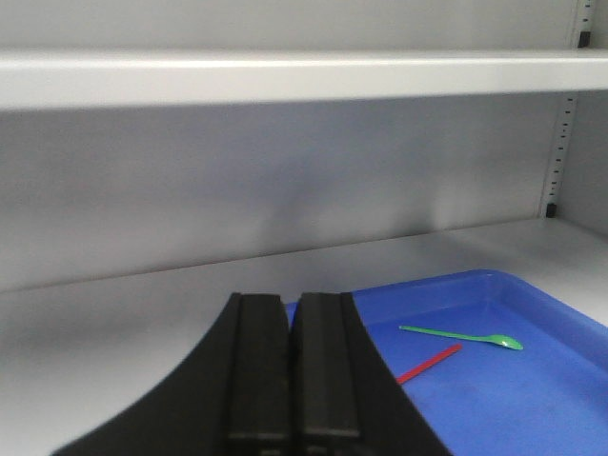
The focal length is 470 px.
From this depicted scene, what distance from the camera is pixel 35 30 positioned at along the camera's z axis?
1.576 feet

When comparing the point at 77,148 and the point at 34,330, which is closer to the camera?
the point at 34,330

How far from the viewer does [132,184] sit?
56.2cm

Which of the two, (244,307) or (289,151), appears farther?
(289,151)

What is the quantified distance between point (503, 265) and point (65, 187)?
566 millimetres

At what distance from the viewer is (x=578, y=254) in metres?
0.695

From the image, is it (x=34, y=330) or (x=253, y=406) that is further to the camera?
(x=34, y=330)

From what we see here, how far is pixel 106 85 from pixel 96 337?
14.14 inches

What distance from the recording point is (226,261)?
0.644 meters

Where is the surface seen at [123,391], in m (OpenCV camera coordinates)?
(-0.156, 0.141, 0.412)

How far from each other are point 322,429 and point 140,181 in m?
0.537

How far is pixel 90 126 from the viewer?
20.51 inches

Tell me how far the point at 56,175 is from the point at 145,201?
101 mm

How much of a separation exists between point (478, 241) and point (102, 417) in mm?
565

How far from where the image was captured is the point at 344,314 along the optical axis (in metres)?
0.106

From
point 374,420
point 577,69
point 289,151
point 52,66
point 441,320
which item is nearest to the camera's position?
point 374,420

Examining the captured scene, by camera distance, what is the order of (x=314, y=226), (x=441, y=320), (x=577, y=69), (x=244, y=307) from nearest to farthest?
(x=244, y=307)
(x=577, y=69)
(x=441, y=320)
(x=314, y=226)

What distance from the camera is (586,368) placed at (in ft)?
1.482

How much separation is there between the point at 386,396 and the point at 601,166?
811 mm

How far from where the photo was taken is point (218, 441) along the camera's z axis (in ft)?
0.221

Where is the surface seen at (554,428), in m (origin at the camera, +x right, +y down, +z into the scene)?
(0.195, 0.157, 0.382)

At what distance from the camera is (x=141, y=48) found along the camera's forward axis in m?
0.512

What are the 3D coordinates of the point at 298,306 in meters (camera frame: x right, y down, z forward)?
(-0.001, 0.018, 0.111)
